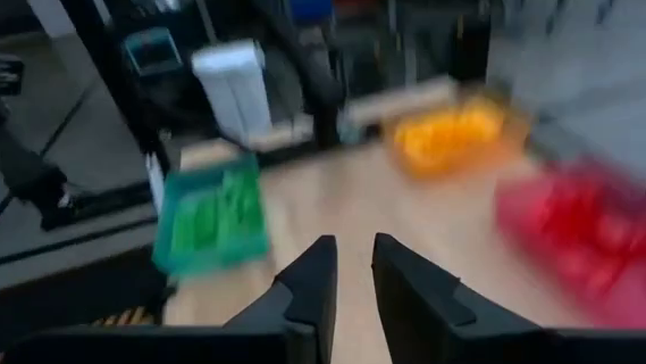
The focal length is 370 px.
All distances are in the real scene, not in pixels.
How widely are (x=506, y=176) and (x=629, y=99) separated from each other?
2.356 m

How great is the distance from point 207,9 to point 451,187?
97.32 inches

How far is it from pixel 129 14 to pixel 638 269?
2.825 metres

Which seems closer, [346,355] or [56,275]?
[346,355]

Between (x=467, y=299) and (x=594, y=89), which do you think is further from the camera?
(x=594, y=89)

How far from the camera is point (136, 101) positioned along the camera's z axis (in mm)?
672

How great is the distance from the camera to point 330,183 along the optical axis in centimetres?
75.8

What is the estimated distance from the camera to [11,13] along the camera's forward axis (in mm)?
4292

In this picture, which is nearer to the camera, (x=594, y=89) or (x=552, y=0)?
(x=594, y=89)

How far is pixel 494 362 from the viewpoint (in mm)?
46

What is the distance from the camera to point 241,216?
0.669 m

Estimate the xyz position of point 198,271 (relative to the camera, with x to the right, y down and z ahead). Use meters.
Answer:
(-0.207, 0.148, 0.606)

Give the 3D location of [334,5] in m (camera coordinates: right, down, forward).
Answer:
(0.123, -1.916, 3.996)

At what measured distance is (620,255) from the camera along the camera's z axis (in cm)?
50.8

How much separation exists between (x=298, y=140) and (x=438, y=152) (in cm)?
32.9

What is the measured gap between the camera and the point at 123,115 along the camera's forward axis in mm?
678

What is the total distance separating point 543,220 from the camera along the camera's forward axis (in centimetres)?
56.5

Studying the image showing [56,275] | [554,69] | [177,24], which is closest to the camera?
[56,275]

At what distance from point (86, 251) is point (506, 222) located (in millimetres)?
2152

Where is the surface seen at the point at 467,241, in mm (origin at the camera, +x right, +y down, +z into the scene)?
(231, 96, 586)

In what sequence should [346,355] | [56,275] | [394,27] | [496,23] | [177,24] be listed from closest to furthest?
[346,355], [56,275], [177,24], [394,27], [496,23]

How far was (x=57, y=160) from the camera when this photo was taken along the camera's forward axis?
2807 mm

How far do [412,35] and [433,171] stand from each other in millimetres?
2310
